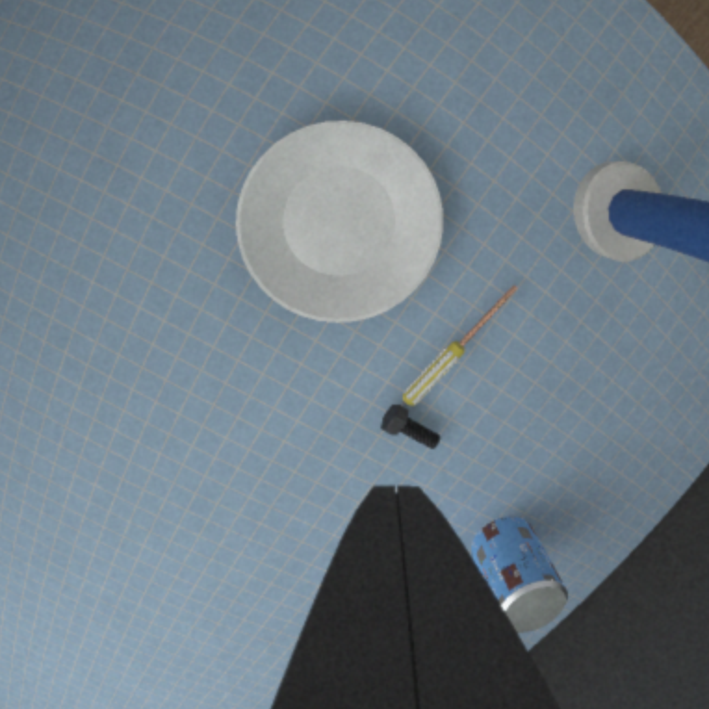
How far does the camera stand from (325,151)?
36.5 cm

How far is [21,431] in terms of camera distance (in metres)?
0.429

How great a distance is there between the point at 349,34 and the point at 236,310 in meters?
0.244

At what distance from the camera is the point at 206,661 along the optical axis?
0.557 meters

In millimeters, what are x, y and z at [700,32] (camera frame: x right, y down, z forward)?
(858, -861, 901)

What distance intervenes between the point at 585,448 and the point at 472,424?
0.137 m

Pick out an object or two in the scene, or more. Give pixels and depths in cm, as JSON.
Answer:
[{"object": "screwdriver", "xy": [448, 359], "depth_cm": 42.5}, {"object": "plate", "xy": [338, 221], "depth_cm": 39.1}, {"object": "can", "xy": [520, 572], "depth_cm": 42.4}, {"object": "bolt", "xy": [412, 427], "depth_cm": 44.1}]

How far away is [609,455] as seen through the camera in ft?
1.617

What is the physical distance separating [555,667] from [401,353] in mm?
638

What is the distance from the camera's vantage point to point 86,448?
0.441 metres

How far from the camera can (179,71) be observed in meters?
0.342

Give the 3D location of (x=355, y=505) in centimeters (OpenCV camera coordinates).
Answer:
(0.1, 15.0, 48.6)

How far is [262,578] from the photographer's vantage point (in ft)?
1.675

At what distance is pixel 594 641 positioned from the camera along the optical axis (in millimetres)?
644
